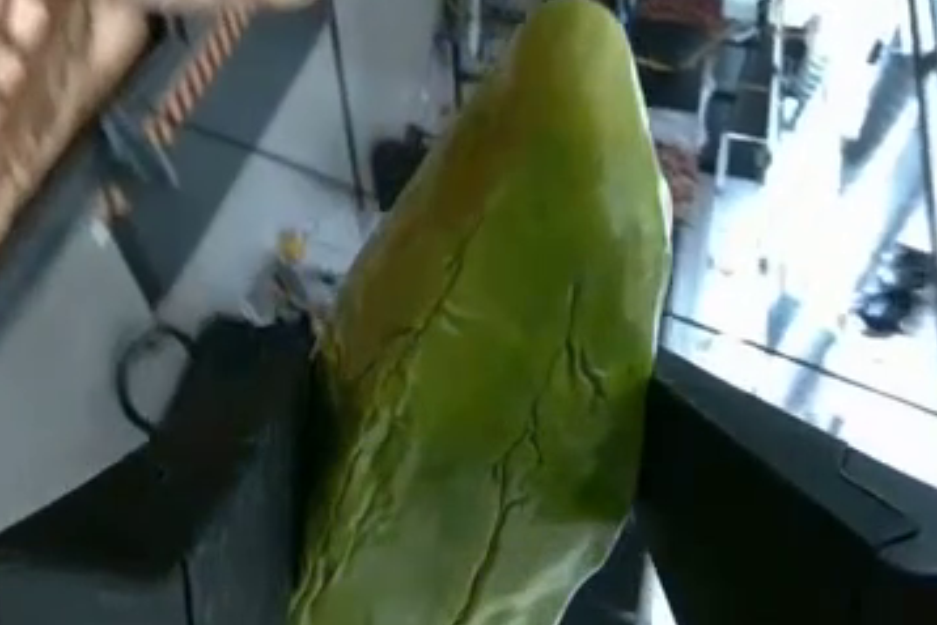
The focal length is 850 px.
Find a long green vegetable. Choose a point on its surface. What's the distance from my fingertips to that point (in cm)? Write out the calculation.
Where the fingertips would meet: pixel (478, 369), depth ≈ 10.9 cm
Long green vegetable: pixel (490, 338), depth ≈ 8.8 cm
Ahead = object depth − fingertip depth = 8.8 − 10.9 = -2.1 cm
Right of the fingertips ≈ -0.1 cm
Down from the fingertips ≈ -0.7 cm
Distance = √(ahead² + right² + down²) = √((-2.1)² + (-0.1)² + (-0.7)²) = 2.2 cm
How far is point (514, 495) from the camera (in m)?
0.091
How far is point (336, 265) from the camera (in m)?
3.899
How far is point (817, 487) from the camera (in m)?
0.067
